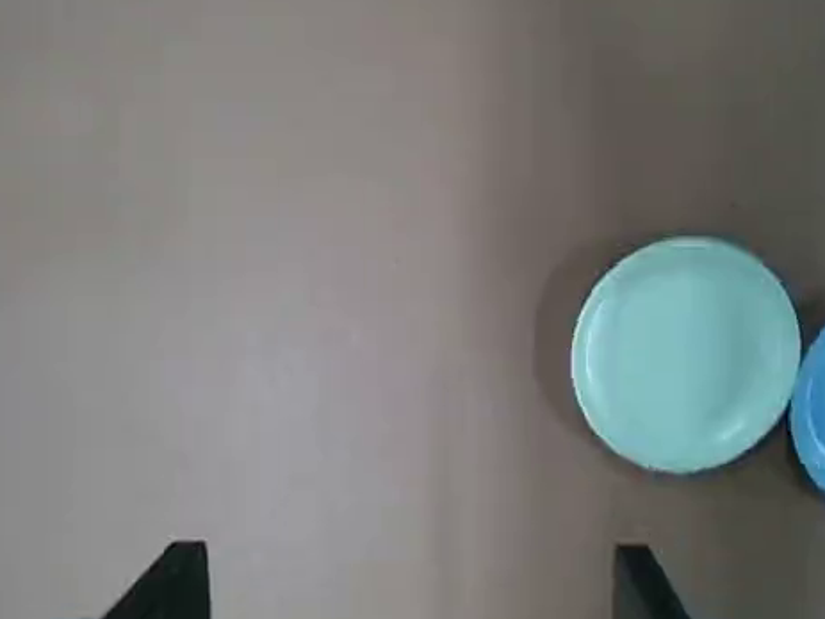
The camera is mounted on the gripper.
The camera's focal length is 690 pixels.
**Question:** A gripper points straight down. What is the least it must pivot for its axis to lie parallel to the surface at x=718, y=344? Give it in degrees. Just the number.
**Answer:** 88

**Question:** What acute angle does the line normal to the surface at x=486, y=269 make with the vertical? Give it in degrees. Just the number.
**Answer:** 0

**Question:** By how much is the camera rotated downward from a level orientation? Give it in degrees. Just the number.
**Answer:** 85

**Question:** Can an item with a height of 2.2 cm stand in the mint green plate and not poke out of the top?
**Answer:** no

